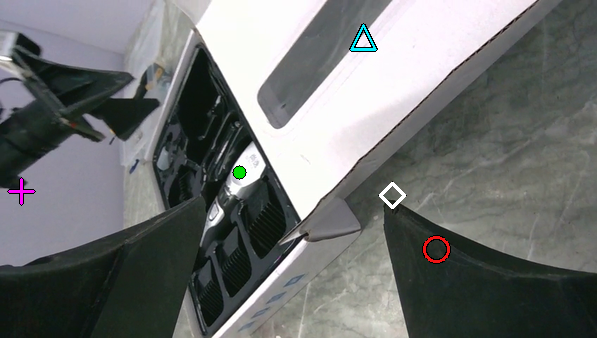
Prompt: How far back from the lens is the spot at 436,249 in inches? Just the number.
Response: 3.5

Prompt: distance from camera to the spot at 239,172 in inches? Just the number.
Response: 10.9

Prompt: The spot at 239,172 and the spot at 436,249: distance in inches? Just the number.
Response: 8.4

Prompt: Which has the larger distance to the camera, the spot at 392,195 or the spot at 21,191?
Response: spot at 21,191

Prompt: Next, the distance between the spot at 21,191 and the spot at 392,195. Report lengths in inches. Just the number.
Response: 30.9

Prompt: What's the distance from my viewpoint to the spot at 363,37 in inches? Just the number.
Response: 7.3

